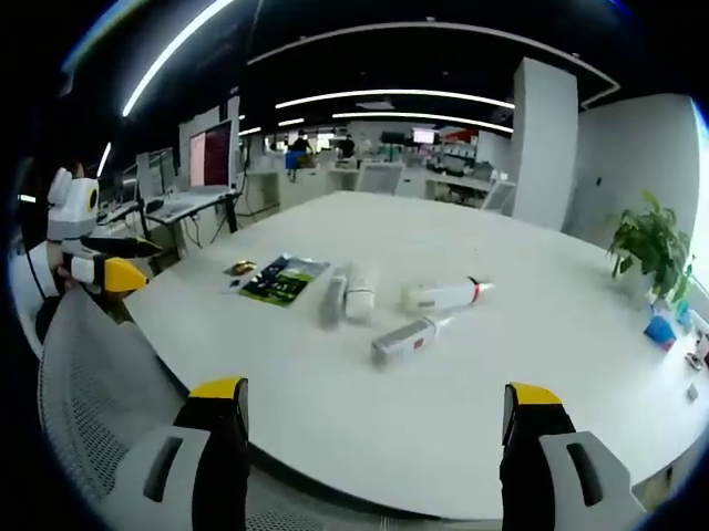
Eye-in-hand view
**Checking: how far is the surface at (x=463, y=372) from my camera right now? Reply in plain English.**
That's 25.3 centimetres.

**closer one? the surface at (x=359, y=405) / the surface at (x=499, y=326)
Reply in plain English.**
The surface at (x=359, y=405).

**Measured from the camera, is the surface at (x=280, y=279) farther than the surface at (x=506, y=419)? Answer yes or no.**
yes

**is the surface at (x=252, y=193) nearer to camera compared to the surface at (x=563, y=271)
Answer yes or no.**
no

